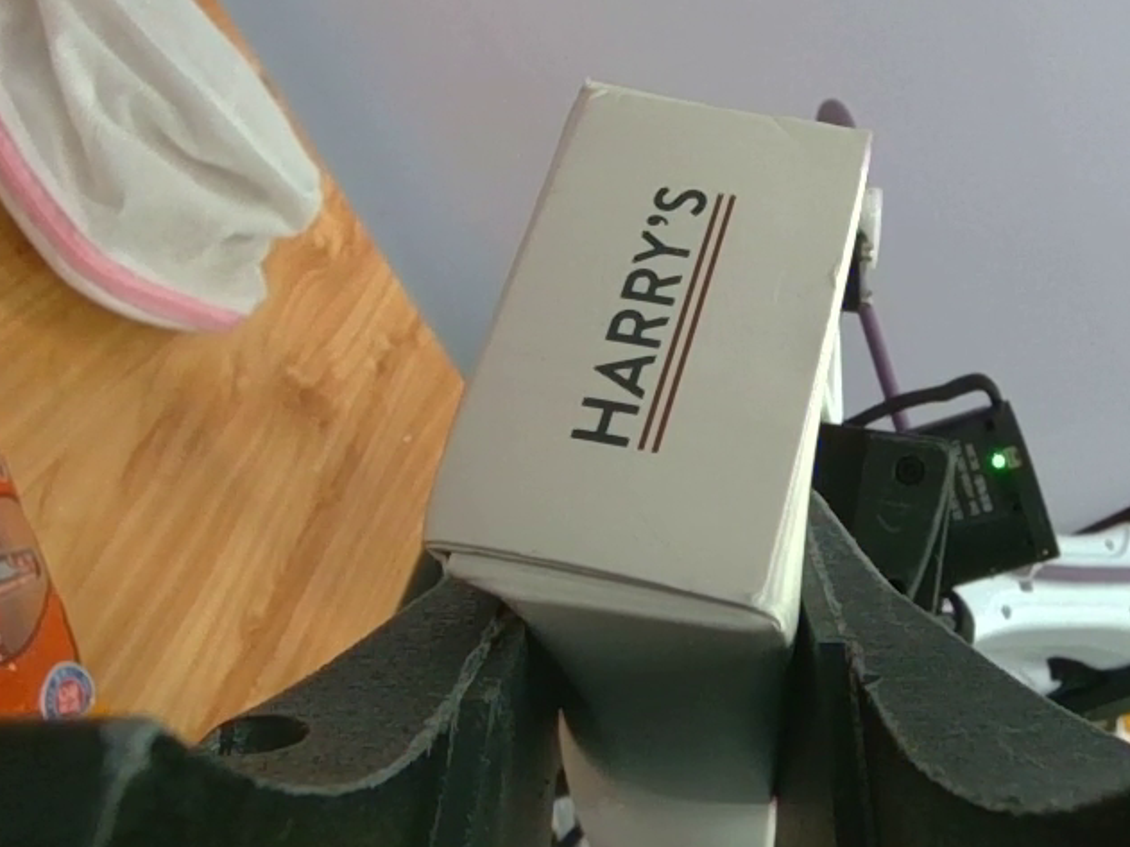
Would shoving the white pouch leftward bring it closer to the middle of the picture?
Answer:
no
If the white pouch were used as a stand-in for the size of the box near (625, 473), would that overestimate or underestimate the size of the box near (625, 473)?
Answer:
overestimate
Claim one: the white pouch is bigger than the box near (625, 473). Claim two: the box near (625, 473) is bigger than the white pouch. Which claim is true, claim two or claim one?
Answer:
claim one
